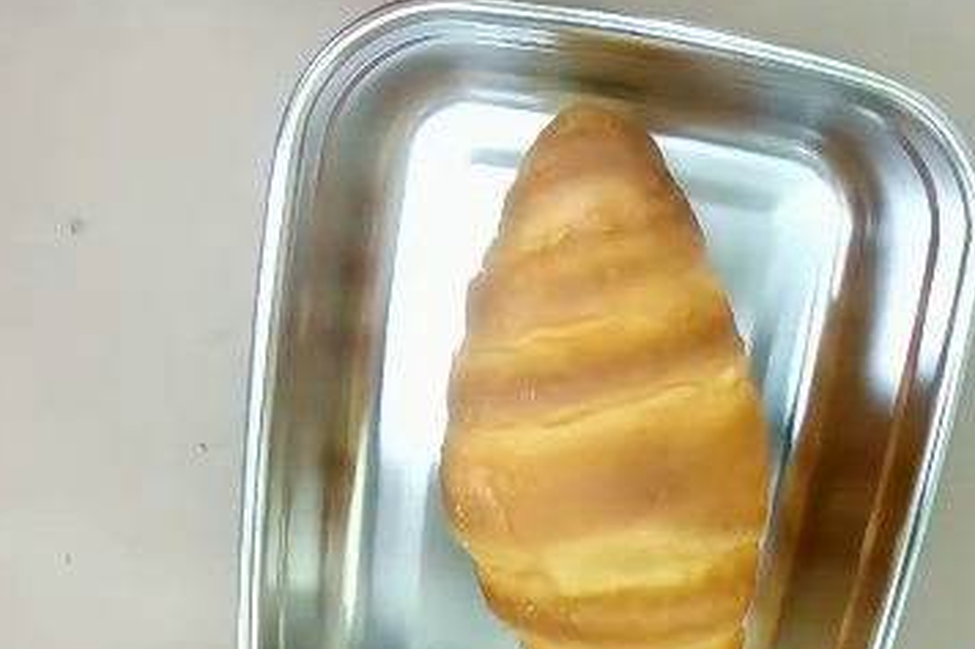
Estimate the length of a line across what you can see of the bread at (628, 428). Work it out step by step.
Actual span ≈ 6.3 cm
Edges: (448, 409), (767, 443)
Span in the image = √((767 − 448)² + (443 − 409)²) = 321 px
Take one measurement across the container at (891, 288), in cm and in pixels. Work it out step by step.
Actual span ≈ 12.7 cm
Edges: (247, 429), (924, 508)
Span in the image = √((924 − 247)² + (508 − 429)²) = 682 px
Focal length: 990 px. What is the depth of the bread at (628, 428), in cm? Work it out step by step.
Depth = focal length × actual span ÷ span in the image = 990 × 6.3 ÷ 321 = 19.4 cm
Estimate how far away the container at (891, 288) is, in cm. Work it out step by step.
Depth = focal length × actual span ÷ span in the image = 990 × 12.7 ÷ 682 = 18.4 cm
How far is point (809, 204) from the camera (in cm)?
21.6
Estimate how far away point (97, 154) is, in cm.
20.4
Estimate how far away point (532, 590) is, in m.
0.19
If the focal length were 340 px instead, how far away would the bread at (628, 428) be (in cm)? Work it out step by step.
Depth = focal length × actual span ÷ span in the image = 340 × 6.3 ÷ 321 = 6.7 cm
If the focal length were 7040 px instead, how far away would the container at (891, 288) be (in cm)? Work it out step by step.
Depth = focal length × actual span ÷ span in the image = 7040 × 12.7 ÷ 682 = 131.1 cm
